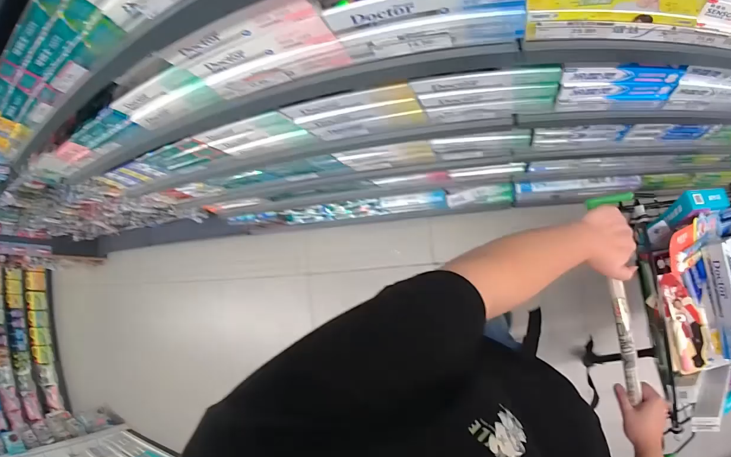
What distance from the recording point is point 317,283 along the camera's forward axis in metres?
1.724

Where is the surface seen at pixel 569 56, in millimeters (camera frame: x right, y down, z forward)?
(278, -255, 423)

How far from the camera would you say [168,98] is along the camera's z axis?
1.780 feet

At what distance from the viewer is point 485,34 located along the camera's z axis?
387mm

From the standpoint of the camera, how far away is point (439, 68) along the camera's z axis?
49.4 cm

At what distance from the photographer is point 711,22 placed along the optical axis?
0.249 meters

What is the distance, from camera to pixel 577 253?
0.406m

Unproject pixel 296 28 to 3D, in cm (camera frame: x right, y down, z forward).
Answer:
(-9.9, -23.4, 38.8)

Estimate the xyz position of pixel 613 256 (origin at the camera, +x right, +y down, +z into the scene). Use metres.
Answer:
(0.356, 0.042, 0.439)

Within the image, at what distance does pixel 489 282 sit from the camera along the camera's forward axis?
12.48 inches

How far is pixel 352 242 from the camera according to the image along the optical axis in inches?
66.87

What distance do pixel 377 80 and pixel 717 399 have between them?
32.59 inches

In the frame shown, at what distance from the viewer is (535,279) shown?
0.354 meters
